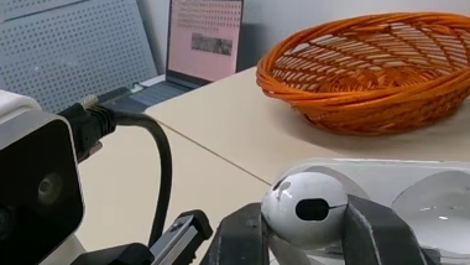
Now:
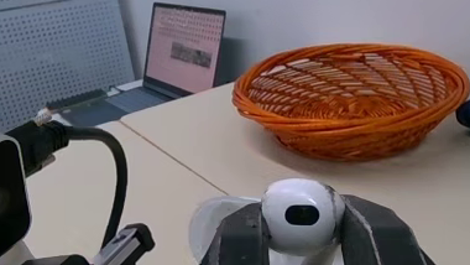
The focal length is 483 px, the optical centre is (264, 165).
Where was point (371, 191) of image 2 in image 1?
[408, 163]
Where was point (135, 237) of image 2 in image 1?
moved
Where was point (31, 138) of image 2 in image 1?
moved
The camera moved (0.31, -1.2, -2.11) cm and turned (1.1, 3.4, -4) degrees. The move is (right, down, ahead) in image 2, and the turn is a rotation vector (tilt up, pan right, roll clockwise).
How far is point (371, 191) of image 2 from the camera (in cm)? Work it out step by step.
In image 1: (408, 163)
Lens distortion: small
With the camera's turn undone = (408, 163) rotated by (-1.1, -3.4, 4) degrees = (377, 181)
Shift in y = 181 − 191 = -10 px
Pixels from centre = 181 − 165 = 16 px
Depth = (focal length × move down − pixels from centre × move ahead) ÷ shift = (483 × (-1.2) − 16 × (-2.11)) ÷ (-10) = (-579.6 − (-33.76)) ÷ (-10) = -545.84 ÷ (-10) = 54.6 cm
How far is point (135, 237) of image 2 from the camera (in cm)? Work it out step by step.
In image 1: it moved, so can't triangulate
Estimated depth ≈ 20.5 cm
